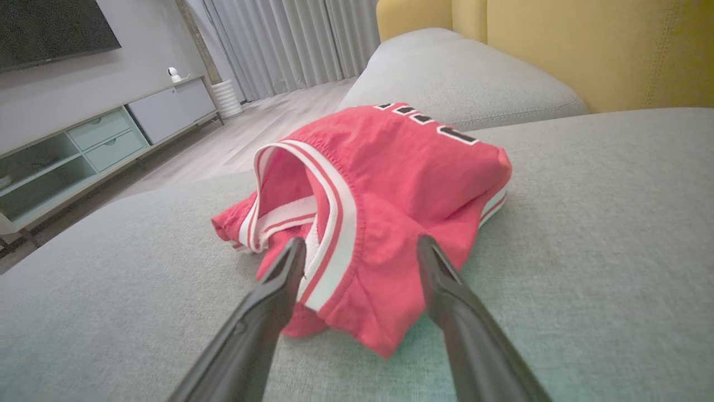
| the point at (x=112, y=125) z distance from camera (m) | 1.797 |
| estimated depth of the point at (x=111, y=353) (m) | 0.196 |
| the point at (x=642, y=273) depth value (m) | 0.146 |
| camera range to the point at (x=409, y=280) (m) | 0.146 |
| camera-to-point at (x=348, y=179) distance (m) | 0.177 |
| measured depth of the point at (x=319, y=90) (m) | 3.161 |
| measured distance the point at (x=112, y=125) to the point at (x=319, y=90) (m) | 2.026 |
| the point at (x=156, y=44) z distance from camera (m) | 2.435 |
